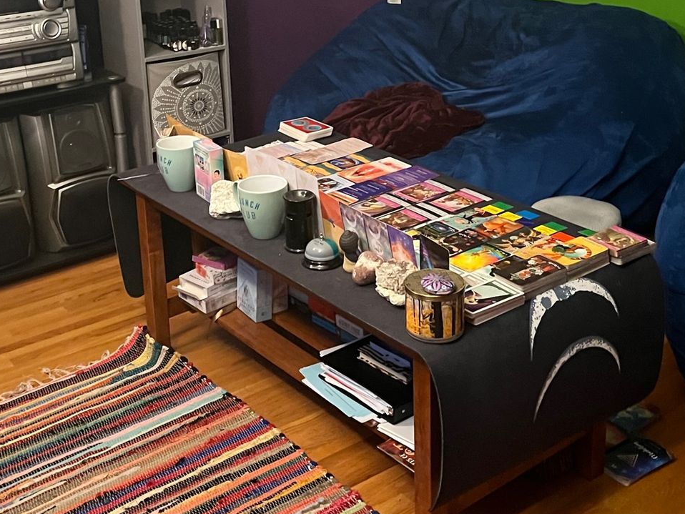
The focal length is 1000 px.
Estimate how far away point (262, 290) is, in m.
2.572
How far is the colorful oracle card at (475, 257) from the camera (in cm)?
200.6
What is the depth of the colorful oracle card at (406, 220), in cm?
214.1
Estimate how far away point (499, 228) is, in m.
2.158
